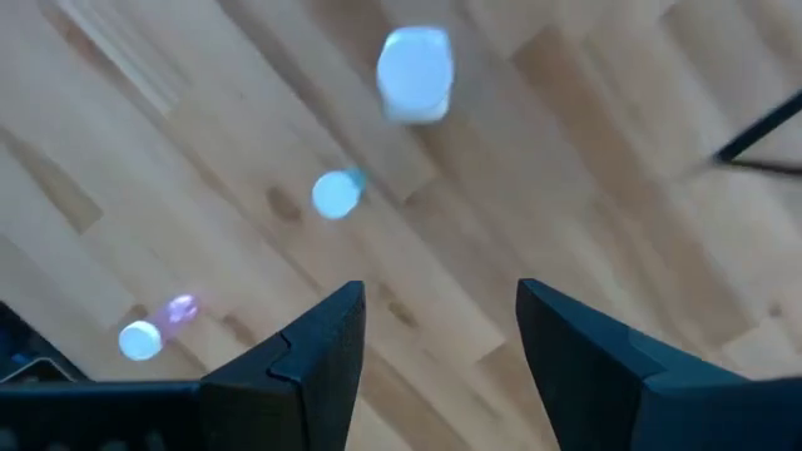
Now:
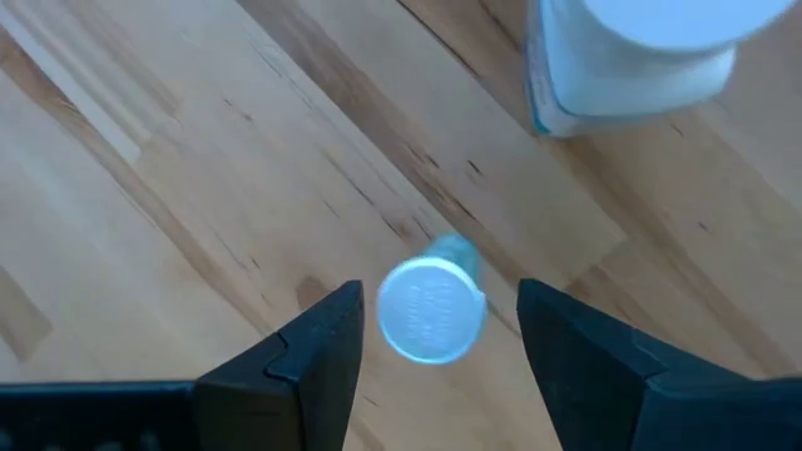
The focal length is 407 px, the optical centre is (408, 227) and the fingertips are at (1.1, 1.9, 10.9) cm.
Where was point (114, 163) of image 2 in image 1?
[151, 112]
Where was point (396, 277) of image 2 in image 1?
[321, 180]
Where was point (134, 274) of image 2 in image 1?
[165, 183]
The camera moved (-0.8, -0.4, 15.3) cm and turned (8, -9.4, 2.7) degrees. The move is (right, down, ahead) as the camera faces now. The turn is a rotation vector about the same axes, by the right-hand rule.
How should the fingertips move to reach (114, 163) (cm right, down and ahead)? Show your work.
Match in image 1: (151, 112)
Lens distortion: small
Corrected for the turn = (151, 112) rotated by (-8, 9.4, -2.7) degrees = (238, 188)
Shift in x = 238 - 114 = 124 px
Pixels from centre = 238 - 408 = -170 px
Depth = (focal length * move right - pixels from centre * move ahead) / shift = (407 * (-0.8) - (-170) * 15.3) / 124 = (-325.6 - (-2601)) / 124 = 2275.4 / 124 = 18.4 cm
Right of the camera ~ -13.5 cm
Down from the camera ~ -2.9 cm
Offset = (right, down, depth) - fingertips = (-13.5, -2.9, 18.4) - (1.1, 1.9, 10.9) = (-14.6, -4.8, 7.5) cm
Would the fingertips close on that exact spot? no
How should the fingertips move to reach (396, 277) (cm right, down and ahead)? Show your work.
Match in image 1: (321, 180)
Lens distortion: small
Corrected for the turn = (321, 180) rotated by (-8, 9.4, -2.7) degrees = (389, 240)
Shift in y = 240 - 277 = -37 px
Pixels from centre = 240 - 227 = 13 px
Depth = (focal length * move down - pixels from centre * move ahead) / shift = (407 * (-0.4) - 13 * 15.3) / (-37) = (-162.8 - 198.9) / (-37) = -361.7 / (-37) = 9.8 cm
Right of the camera = (x - centre x) * depth / focal length = (396 - 408) * 9.8 / 407 = -0.3 cm
Down from the camera = (y - centre y) * depth / focal length = (277 - 227) * 9.8 / 407 = 1.2 cm
Offset = (right, down, depth) - fingertips = (-0.3, 1.2, 9.8) - (1.1, 1.9, 10.9) = (-1.4, -0.7, -1.1) cm
Would the fingertips close on that exact spot? yes
